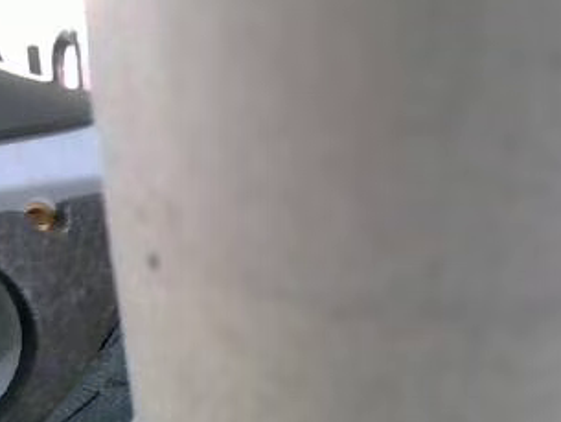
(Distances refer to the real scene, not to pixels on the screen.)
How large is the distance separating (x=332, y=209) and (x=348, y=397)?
1.3 cm

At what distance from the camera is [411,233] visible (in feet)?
0.15

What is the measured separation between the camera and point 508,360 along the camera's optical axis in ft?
0.15

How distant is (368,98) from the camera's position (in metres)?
0.04

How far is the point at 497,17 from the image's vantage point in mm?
39

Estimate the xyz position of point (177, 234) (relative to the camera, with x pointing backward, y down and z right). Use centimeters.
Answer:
(-5.0, 0.2, -0.7)

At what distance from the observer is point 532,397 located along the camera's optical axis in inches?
1.90

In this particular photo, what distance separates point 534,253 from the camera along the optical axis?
0.04 metres

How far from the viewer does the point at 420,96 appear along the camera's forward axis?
0.04 m

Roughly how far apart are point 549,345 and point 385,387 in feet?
0.04

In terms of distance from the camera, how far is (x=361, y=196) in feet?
0.14

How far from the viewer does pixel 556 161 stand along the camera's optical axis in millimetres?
42

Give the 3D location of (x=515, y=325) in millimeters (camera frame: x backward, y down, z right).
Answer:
(-46, 7, 15)

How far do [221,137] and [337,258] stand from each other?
10mm

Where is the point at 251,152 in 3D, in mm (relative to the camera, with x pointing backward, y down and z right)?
(-45, -4, -2)
